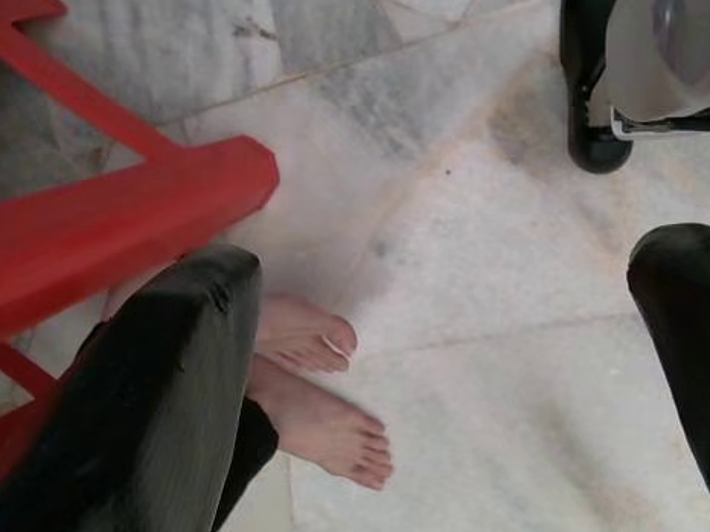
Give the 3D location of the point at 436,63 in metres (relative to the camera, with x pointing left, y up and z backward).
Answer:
(-0.076, 0.188, -0.560)

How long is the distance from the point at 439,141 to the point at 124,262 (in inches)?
11.77

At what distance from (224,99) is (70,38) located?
0.573 ft

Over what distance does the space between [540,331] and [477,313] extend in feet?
0.216

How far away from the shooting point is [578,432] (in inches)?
25.62

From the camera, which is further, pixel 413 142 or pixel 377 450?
pixel 377 450

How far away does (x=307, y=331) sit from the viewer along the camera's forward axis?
0.573 meters

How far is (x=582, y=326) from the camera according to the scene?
0.610m

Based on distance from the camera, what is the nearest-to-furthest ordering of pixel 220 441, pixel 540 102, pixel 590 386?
pixel 220 441
pixel 540 102
pixel 590 386

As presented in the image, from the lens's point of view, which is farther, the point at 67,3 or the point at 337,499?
the point at 337,499

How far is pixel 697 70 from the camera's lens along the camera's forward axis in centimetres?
21.1

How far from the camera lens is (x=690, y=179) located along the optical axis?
0.538 metres

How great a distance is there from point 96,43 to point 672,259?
67.2 cm

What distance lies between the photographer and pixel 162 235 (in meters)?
0.492

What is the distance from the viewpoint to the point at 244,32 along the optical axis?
0.596 metres

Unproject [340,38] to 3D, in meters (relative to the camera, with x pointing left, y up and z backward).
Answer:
(0.013, 0.214, -0.574)

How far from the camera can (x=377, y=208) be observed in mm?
623

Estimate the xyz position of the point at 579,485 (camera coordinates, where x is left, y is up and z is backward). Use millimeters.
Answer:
(-247, -240, -673)

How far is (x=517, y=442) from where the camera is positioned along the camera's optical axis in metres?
0.673

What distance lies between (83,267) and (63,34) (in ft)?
1.135

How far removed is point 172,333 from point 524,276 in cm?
57.0

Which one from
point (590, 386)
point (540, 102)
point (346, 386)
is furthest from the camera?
point (346, 386)

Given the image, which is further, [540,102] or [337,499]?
[337,499]
